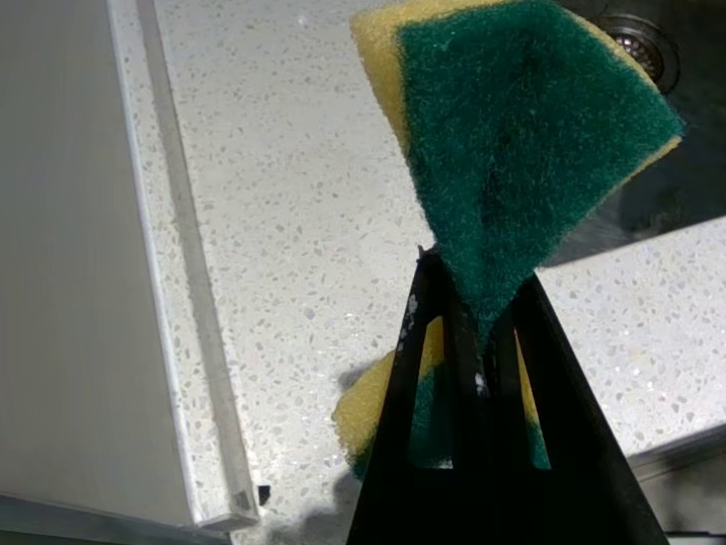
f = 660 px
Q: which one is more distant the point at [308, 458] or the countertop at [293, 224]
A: The countertop at [293, 224] is further away.
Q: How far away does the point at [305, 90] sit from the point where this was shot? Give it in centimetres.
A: Estimated at 39.7 cm.
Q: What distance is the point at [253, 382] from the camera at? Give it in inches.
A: About 12.6 in from the camera.
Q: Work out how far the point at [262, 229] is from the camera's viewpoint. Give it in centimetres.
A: Looks like 35.8 cm.
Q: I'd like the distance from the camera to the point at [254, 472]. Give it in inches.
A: Somewhere near 11.9 in.
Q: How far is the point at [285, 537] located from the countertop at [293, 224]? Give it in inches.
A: Estimated: 6.2 in.
